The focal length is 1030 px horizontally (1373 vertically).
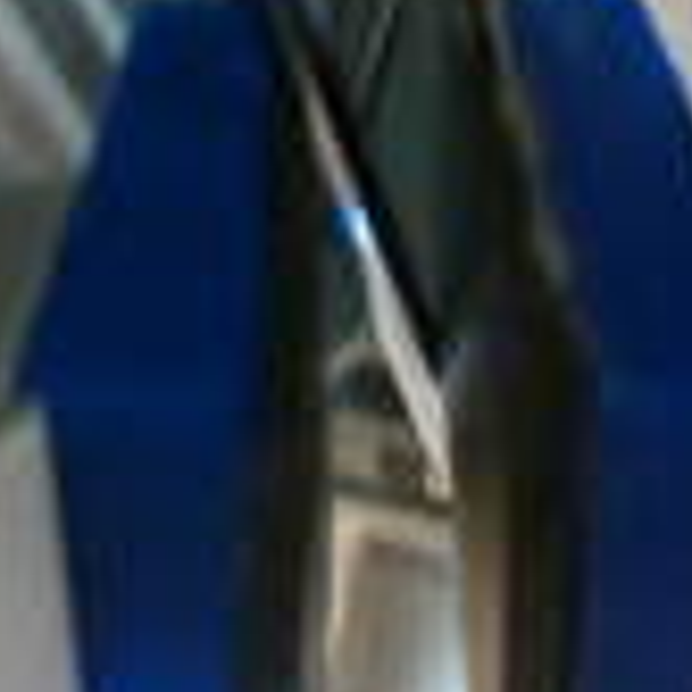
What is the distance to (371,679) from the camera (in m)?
0.188

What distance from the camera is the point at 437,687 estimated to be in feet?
0.608

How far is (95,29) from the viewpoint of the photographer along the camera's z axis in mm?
146

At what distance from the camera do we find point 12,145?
0.136 metres

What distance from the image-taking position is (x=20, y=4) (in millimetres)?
134

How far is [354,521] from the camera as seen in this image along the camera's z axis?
18.9cm

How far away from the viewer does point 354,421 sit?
17.9 cm

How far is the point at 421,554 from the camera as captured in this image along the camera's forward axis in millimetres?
190
